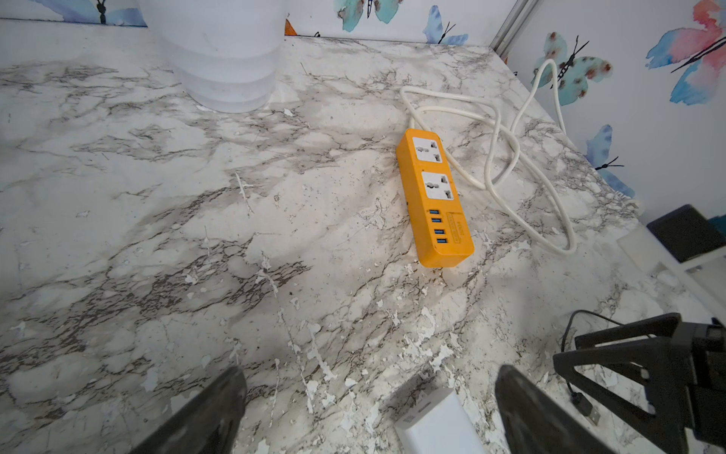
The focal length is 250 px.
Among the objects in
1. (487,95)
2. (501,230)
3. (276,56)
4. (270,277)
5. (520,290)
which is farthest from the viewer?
(487,95)

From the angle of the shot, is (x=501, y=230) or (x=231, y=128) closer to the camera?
(x=231, y=128)

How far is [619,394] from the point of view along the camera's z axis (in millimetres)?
271

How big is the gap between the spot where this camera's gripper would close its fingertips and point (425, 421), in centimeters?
12.0

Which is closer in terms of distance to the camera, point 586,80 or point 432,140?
point 432,140

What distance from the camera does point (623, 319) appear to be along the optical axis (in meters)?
0.32

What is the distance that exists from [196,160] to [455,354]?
0.30m

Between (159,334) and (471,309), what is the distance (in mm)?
269

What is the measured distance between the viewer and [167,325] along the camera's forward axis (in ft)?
0.60

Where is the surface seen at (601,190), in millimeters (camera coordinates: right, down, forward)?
(415, -68, 450)

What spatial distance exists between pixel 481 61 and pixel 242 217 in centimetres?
56.5

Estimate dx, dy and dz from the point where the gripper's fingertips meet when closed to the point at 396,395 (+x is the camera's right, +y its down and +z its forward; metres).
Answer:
(0.024, 0.074, 0.112)

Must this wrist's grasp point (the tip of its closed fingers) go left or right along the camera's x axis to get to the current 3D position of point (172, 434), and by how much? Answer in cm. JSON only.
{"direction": "left", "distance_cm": 4.8}

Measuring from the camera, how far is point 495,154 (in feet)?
1.31

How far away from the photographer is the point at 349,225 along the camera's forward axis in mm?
263

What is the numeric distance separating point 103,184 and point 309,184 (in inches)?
6.63

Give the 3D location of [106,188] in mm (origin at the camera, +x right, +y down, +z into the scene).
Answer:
(-215, -33, 210)

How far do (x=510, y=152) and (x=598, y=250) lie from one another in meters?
0.18

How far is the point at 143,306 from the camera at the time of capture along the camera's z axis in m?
0.18

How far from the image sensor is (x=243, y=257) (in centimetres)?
21.8

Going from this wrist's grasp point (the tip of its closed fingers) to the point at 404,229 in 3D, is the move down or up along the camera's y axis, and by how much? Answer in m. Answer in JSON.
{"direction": "up", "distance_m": 0.052}

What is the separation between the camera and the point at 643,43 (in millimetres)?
425

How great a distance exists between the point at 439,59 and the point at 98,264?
0.55 metres

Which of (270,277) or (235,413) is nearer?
(235,413)

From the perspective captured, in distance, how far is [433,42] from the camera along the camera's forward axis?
0.53 meters

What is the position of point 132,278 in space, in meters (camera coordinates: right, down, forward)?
(-0.174, 0.033, 0.188)

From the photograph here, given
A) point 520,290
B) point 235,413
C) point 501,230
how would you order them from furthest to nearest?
point 501,230 → point 520,290 → point 235,413
